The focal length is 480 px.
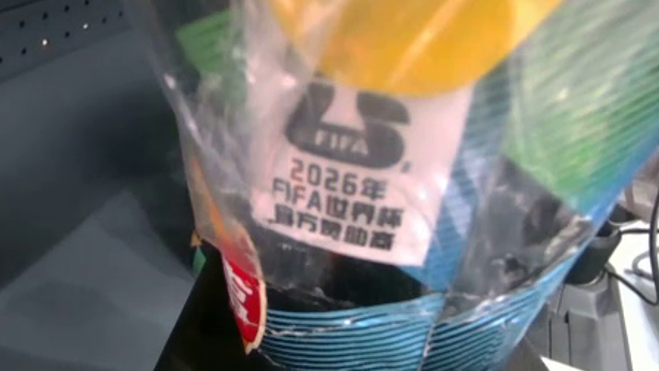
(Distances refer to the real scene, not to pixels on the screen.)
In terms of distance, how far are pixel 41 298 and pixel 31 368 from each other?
1.76 inches

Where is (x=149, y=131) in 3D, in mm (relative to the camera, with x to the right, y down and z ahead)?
(-157, -47, 410)

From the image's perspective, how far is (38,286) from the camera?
263mm

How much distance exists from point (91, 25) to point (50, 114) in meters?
0.128

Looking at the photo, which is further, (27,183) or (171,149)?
(171,149)

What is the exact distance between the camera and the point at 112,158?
36.9 centimetres

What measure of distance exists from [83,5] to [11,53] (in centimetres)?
9.0

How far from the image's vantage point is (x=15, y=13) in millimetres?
368

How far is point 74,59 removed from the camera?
0.446 m

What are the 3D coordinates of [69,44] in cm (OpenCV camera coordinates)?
(-24.5, -13.2, 44.2)

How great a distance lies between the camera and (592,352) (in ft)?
1.400

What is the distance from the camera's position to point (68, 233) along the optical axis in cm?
29.9

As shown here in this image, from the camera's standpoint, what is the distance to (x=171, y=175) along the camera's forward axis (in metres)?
0.380

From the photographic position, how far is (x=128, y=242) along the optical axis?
313mm

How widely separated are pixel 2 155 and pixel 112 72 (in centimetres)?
15.8

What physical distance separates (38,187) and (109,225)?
0.057 meters

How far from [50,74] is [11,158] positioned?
0.122m

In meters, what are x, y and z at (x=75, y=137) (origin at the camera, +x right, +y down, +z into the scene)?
(-0.202, -0.038, 0.369)

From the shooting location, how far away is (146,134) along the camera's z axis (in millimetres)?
407
